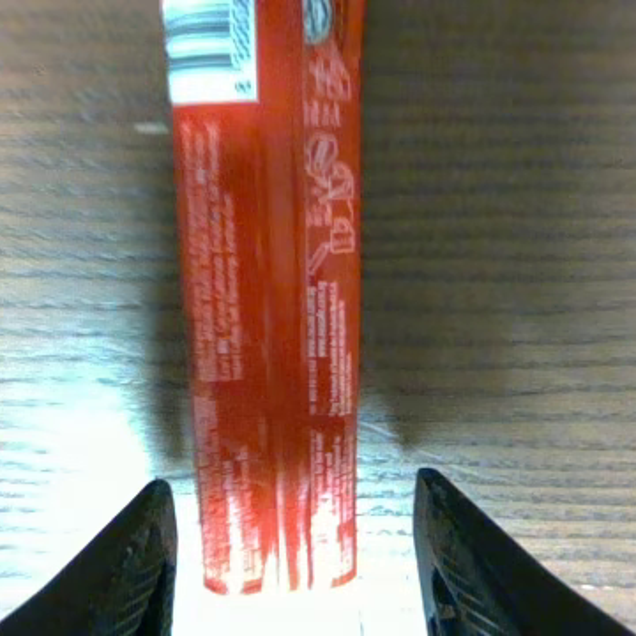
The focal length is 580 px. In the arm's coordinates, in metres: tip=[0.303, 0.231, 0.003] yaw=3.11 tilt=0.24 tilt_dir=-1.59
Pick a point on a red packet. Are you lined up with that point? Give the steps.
Red packet: pixel (264, 53)
Going straight down, the gripper lands at: (279, 526)
Offset right in the image ≈ -0.002 m
Offset up in the image ≈ 0.072 m
Image right, in the arm's axes = (cos(yaw), sin(yaw)) = (cos(3.11), sin(3.11)) = (-1.000, 0.032)
Image up, in the arm's axes = (-sin(yaw), cos(yaw)) = (-0.032, -1.000)
Move = offset right · image right + offset up · image up = -0.002 · (-1.000, 0.032) + 0.072 · (-0.032, -1.000) = (0.000, -0.072) m
Target = tip + move = (0.303, 0.231) + (0.000, -0.072) = (0.303, 0.159) m
Length of the move = √(0.000² + (-0.072)²) = 0.072 m
Lined up (within 0.02 m)? 0.072 ≥ 0.02, so no
